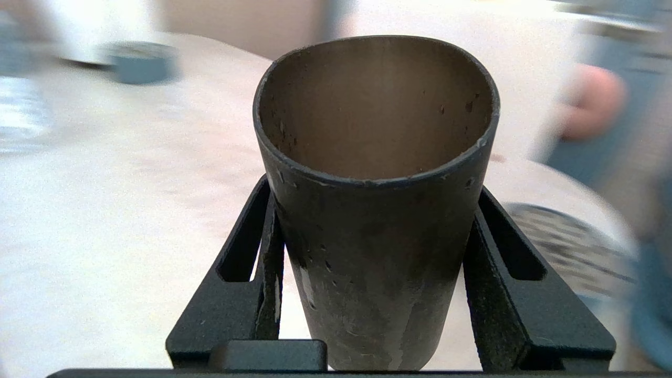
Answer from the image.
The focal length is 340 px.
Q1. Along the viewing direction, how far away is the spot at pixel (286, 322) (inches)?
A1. About 11.2 inches.

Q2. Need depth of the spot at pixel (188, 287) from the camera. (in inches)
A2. The depth is 12.8 inches.

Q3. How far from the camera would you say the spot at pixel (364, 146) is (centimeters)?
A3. It's 14.6 centimeters away.

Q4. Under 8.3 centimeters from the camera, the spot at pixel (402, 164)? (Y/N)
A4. N.

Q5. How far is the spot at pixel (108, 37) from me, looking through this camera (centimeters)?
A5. The camera is 72.1 centimeters from the spot at pixel (108, 37).

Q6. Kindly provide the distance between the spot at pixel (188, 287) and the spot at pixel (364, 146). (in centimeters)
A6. About 26.0 centimeters, straight-line.

